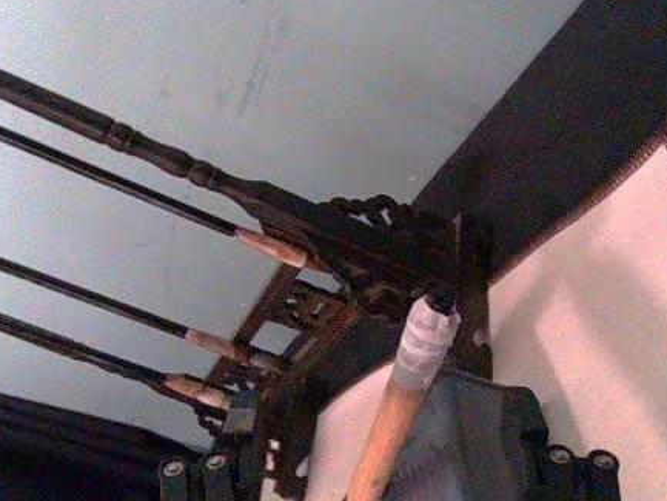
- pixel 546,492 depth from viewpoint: 13 cm
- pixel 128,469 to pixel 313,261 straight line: 93 cm
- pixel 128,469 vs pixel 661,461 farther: pixel 128,469
